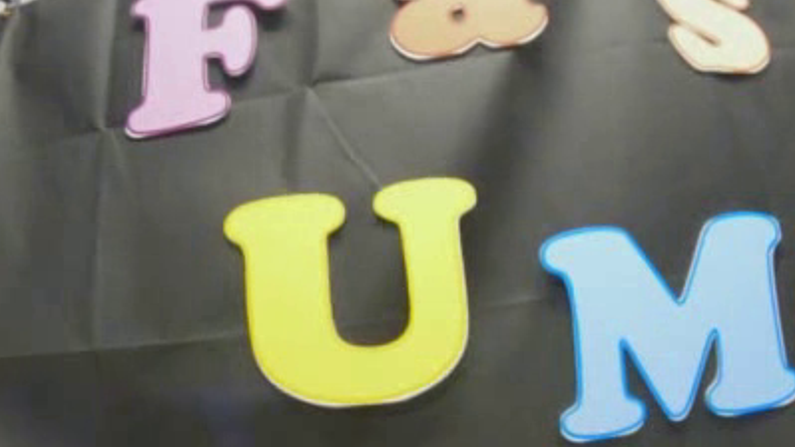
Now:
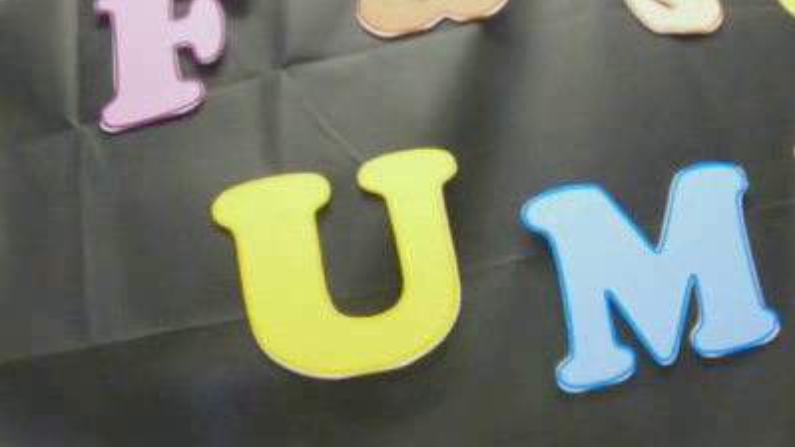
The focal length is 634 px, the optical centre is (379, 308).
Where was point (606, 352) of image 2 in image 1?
[615, 402]
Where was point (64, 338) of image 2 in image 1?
[69, 341]
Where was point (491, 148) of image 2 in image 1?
[514, 182]
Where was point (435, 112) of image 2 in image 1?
[460, 141]
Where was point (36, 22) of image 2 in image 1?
[74, 22]
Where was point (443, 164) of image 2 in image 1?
[462, 195]
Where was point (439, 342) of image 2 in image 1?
[442, 378]
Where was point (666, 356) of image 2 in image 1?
[678, 411]
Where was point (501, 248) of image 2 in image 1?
[516, 287]
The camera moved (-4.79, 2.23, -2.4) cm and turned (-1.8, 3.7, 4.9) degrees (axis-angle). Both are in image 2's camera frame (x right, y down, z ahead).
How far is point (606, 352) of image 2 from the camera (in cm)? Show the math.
Match in image 1: (615, 402)
Lens distortion: too large to triangulate
Estimated depth ~ 87.7 cm
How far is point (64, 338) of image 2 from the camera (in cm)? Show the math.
Match in image 1: (69, 341)
Lens distortion: too large to triangulate
Estimated depth ~ 91.3 cm
